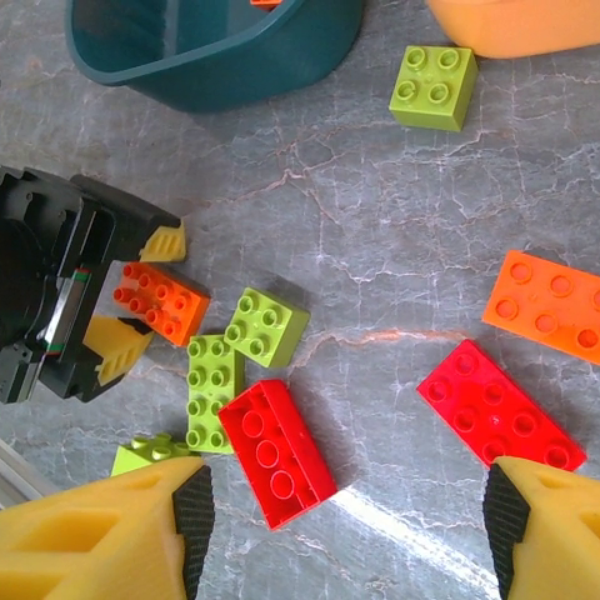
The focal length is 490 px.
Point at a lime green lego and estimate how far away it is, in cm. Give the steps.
Position in the image: (431, 96)
Endpoints: (396, 82), (472, 91)
Size in the image = sqrt((472 - 396)^2 + (91 - 82)^2) = 77 px
True size: about 3.6 cm
Distance from the camera = focal length * true size / size in the image = 490 * 3.6 / 77 = 22.9 cm
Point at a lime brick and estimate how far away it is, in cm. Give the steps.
Position in the image: (214, 363)
Endpoints: (214, 453), (216, 335)
Size in the image = sqrt((216 - 214)^2 + (453 - 335)^2) = 118 px
True size: about 6.2 cm
Distance from the camera = focal length * true size / size in the image = 490 * 6.2 / 118 = 25.7 cm
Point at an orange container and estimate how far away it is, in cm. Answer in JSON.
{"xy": [498, 28], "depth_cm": 19.7}
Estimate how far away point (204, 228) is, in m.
0.29
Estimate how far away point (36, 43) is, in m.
0.39
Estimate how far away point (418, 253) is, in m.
0.24
